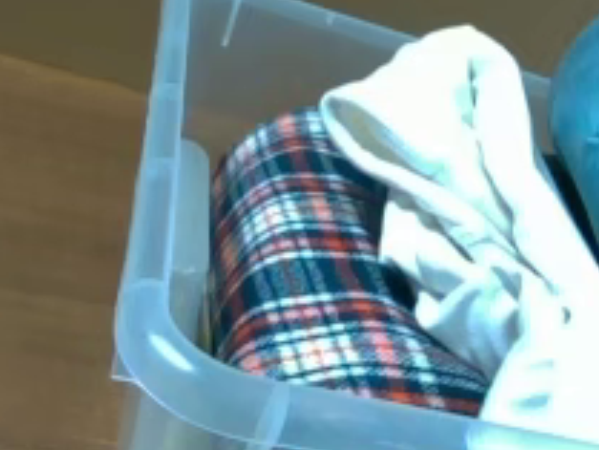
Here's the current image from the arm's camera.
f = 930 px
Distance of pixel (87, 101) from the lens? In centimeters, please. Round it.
57 cm
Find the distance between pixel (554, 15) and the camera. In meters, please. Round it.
0.61 m
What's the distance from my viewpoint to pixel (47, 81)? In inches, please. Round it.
23 in
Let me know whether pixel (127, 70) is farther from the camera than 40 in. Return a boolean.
false
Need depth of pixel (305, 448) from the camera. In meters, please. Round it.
0.18 m
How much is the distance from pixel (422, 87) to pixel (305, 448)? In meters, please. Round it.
0.19 m
